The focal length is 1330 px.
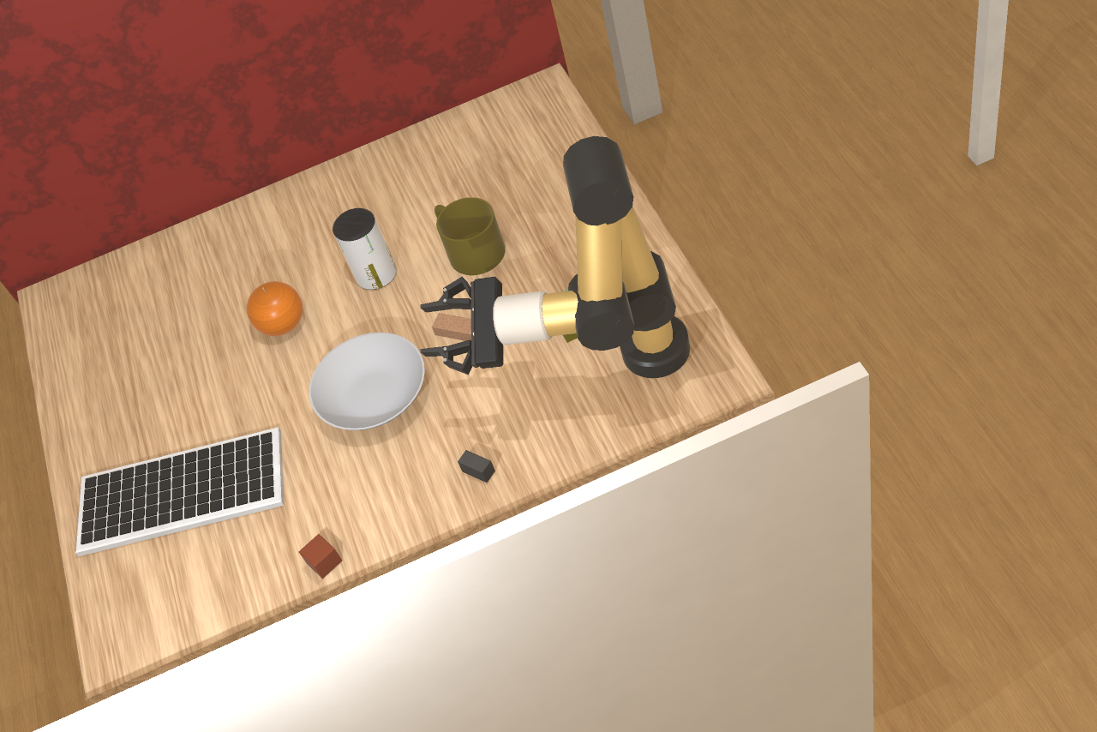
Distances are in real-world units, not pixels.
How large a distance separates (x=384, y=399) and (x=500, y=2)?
0.702m

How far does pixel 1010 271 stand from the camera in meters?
2.980

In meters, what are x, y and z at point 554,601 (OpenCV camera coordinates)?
(0.006, 0.266, 1.507)

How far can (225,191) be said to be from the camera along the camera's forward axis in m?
2.240

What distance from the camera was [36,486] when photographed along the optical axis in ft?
10.386

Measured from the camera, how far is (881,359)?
290.7 centimetres

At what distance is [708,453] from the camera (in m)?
1.405

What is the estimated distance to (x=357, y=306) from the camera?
2055mm

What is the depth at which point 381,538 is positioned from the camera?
179.3cm

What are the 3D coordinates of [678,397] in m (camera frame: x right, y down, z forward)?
(0.179, 0.043, 1.835)

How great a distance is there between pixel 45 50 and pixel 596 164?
0.894 m

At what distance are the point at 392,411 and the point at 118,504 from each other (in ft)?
1.343

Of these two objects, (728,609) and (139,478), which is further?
(139,478)

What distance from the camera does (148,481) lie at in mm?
1909

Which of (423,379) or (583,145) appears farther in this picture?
(423,379)

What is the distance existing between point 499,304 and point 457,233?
1.269ft

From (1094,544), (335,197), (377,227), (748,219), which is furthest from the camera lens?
(748,219)
